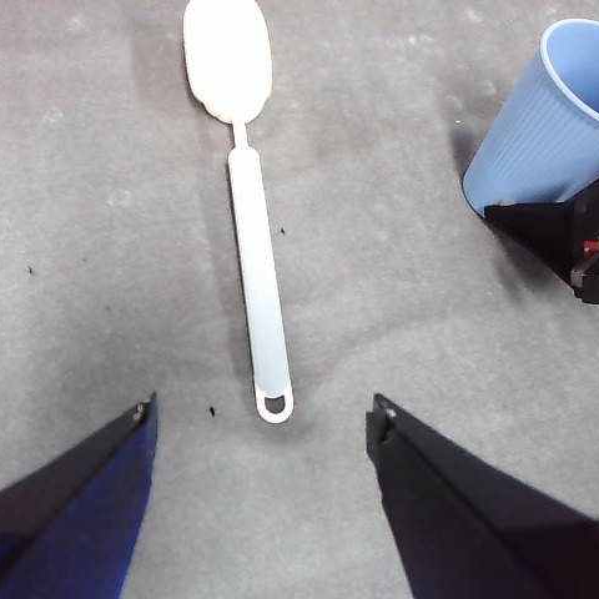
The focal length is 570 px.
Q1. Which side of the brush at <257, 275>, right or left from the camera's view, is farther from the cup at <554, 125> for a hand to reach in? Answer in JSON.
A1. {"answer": "left"}

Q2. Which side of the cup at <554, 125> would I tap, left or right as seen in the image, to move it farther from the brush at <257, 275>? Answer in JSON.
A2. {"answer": "left"}

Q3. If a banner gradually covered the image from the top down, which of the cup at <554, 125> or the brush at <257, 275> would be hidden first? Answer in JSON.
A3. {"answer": "the cup"}

